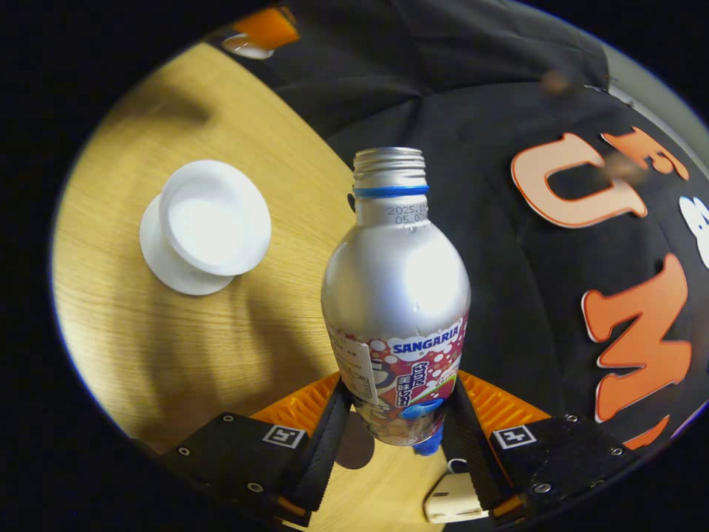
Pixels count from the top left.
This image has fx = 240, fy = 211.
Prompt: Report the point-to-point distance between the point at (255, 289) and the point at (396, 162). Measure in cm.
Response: 21.7 centimetres

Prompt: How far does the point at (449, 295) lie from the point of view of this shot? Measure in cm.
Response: 7.4 centimetres

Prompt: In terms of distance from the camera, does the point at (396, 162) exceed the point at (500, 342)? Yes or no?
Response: no

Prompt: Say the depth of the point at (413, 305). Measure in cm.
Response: 7.1 centimetres

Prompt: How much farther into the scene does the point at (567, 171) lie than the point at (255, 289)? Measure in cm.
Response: 11.4 centimetres

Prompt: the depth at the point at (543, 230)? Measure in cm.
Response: 37.0 centimetres

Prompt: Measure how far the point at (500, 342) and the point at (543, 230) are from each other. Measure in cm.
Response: 27.9 centimetres

